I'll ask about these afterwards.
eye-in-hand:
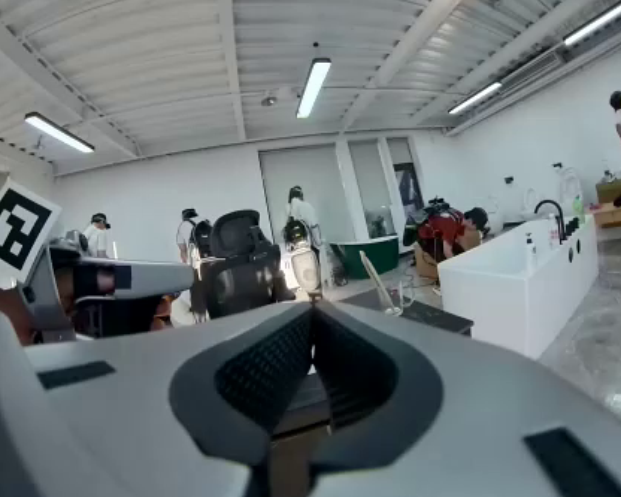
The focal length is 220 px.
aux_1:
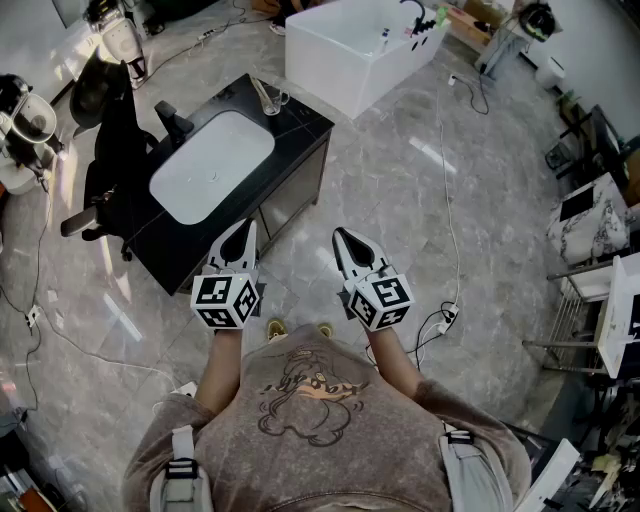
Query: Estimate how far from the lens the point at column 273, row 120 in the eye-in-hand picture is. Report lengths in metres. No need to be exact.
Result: In camera coordinates, the point at column 273, row 120 in the eye-in-hand picture has a depth of 3.4 metres.
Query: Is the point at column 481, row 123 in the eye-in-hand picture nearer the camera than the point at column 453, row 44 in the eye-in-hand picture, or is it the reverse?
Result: Between the point at column 453, row 44 in the eye-in-hand picture and the point at column 481, row 123 in the eye-in-hand picture, the nearer to the camera turns out to be the point at column 453, row 44 in the eye-in-hand picture.
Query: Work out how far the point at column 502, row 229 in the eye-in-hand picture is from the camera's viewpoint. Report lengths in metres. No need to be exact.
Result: The range from the camera to the point at column 502, row 229 in the eye-in-hand picture is 4.1 metres.
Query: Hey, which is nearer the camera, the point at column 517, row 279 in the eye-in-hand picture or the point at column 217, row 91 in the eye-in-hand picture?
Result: Looking at the point at column 517, row 279 in the eye-in-hand picture and the point at column 217, row 91 in the eye-in-hand picture, the camera sits closer to the point at column 517, row 279 in the eye-in-hand picture.
